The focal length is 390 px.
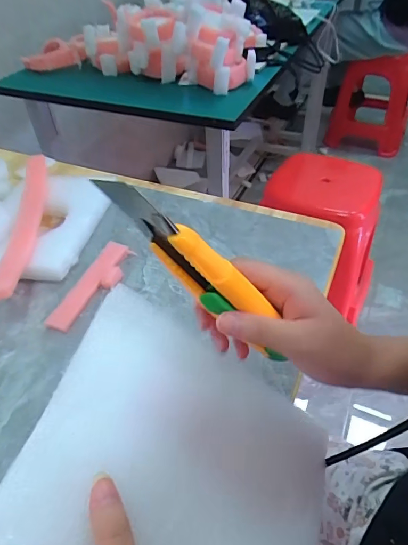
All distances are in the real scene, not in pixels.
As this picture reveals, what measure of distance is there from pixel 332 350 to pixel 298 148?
5.931ft

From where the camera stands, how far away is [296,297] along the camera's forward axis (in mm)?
250

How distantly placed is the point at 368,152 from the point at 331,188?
1.076m

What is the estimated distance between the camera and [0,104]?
0.989 m

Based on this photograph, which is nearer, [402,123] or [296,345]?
[296,345]

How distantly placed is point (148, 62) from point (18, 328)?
63.5 centimetres

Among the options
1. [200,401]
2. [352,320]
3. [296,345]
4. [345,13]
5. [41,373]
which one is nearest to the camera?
[296,345]

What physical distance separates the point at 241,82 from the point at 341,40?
0.928 metres

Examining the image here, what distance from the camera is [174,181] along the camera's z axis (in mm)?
1791

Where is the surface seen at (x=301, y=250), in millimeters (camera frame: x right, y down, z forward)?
(118, -27, 478)

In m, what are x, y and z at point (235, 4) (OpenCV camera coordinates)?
(0.063, -0.534, 0.786)

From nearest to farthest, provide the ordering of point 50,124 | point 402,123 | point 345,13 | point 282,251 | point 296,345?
1. point 296,345
2. point 282,251
3. point 50,124
4. point 345,13
5. point 402,123

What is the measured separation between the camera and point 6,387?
356mm

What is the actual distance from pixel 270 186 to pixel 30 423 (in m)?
0.886

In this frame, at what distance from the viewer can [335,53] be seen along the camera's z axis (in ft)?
4.894

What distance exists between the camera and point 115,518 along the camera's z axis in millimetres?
191

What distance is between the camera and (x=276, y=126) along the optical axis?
196.1 cm

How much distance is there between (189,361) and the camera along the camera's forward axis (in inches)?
10.74

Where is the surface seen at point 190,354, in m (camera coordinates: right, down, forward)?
(-0.010, 0.057, 0.277)

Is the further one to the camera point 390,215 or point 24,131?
point 390,215

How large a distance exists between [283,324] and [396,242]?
1.480m

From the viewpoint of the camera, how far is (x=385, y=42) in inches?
66.57

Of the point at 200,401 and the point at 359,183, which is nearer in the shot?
the point at 200,401
